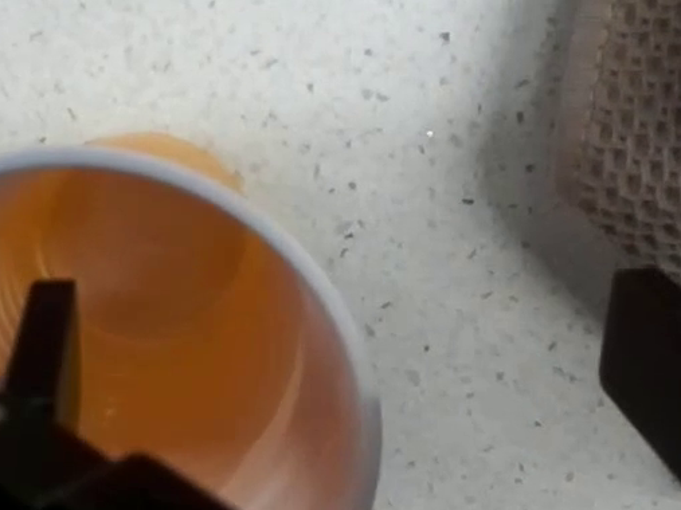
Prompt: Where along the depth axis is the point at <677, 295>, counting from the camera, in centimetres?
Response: 15.7 centimetres

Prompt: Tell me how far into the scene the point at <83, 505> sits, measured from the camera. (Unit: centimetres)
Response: 9.1 centimetres

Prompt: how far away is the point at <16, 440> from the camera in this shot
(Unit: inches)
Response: 4.2 inches

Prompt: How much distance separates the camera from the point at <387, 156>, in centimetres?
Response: 26.5 centimetres

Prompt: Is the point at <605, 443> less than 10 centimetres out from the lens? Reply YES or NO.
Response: NO

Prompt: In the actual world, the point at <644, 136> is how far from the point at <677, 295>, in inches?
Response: 3.3 inches

